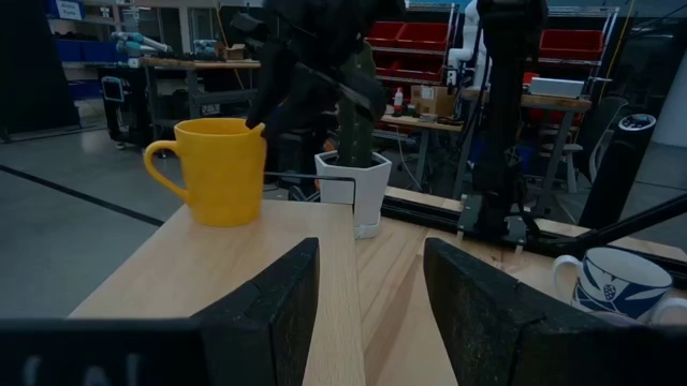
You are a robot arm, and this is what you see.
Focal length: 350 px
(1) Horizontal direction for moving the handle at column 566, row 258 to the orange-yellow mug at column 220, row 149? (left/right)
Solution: Left
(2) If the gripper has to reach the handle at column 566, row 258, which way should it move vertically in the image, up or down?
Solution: Down
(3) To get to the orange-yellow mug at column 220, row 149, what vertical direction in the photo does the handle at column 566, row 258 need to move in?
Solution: Up
